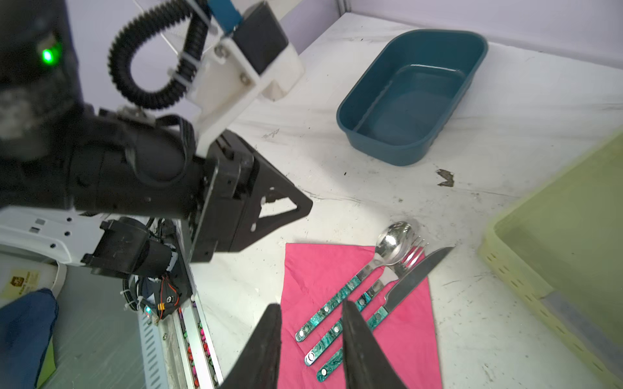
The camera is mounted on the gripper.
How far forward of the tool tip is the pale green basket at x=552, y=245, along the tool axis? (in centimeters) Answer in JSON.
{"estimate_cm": 13.2}

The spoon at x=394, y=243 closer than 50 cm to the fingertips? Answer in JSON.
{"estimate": true}

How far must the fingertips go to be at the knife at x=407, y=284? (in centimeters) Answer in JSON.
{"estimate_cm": 23.9}

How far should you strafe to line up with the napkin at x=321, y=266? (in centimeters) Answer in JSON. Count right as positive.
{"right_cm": 2.4}

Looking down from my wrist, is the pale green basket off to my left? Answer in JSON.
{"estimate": false}

